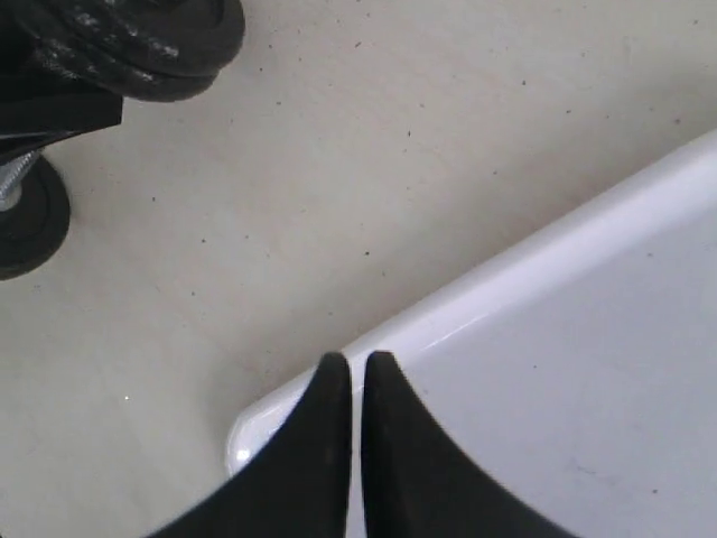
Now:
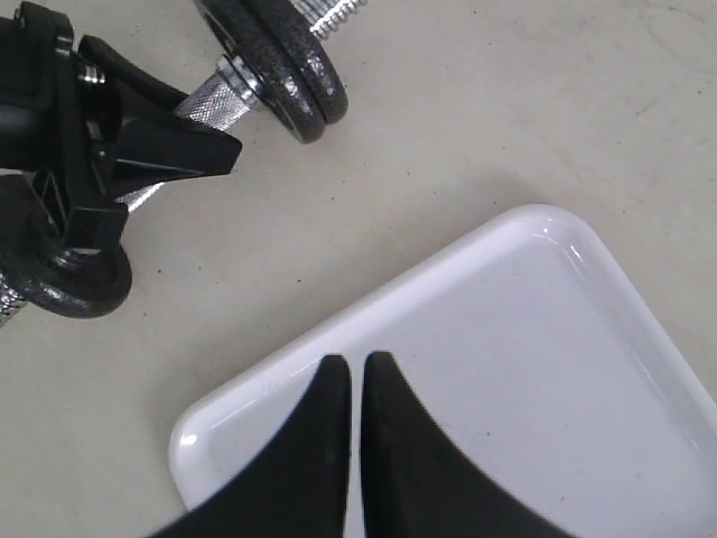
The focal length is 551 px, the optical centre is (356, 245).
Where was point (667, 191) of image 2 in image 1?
out of view
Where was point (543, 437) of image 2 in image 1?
out of view
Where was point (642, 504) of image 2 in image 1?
out of view
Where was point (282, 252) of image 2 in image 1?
[344, 213]
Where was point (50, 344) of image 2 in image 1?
[104, 323]
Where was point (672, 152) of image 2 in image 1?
out of view
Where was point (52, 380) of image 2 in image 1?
[109, 363]
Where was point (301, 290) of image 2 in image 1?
[371, 266]
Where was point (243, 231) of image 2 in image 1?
[293, 185]
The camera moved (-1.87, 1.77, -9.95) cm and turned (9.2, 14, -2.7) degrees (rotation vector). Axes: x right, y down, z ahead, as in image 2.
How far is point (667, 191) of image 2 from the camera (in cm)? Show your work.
Match in image 1: out of view, so can't triangulate
Depth by eye ≈ 27.7 cm
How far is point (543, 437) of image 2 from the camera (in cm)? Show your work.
Match in image 1: out of view, so can't triangulate
Depth by eye ≈ 27.7 cm
